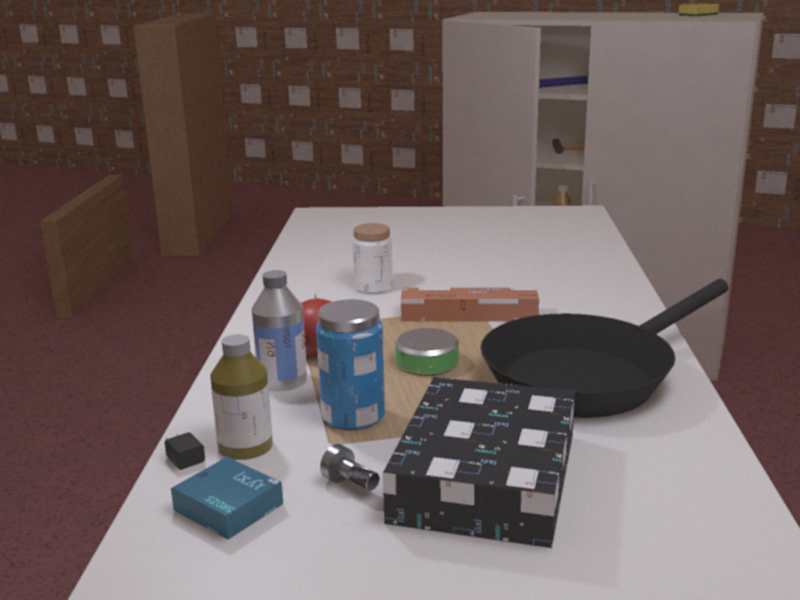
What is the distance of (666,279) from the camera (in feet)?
8.491

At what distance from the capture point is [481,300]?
4.345ft

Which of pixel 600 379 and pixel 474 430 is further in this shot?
pixel 600 379

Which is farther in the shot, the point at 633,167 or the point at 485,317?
the point at 633,167

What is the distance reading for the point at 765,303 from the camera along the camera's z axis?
3.200m

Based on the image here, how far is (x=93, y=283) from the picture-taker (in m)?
3.386

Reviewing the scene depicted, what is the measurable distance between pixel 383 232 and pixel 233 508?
65.6 cm

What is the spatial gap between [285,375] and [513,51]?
1482 mm

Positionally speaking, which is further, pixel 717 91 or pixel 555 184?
pixel 555 184

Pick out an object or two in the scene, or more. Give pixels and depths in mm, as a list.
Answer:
- bottle (279, 333): 1110 mm
- pan (590, 354): 1213 mm

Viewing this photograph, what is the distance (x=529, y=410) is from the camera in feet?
3.134

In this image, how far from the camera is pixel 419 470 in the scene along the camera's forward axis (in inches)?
33.46

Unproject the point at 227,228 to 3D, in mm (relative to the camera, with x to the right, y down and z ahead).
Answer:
(-805, -334, 4210)

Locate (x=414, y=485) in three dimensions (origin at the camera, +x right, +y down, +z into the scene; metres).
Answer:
(0.014, 0.174, 0.845)

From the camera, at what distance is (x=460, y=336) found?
1.288m

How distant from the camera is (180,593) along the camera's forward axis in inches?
30.84

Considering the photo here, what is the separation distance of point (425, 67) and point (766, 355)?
2.306 m

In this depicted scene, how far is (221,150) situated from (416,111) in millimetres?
992
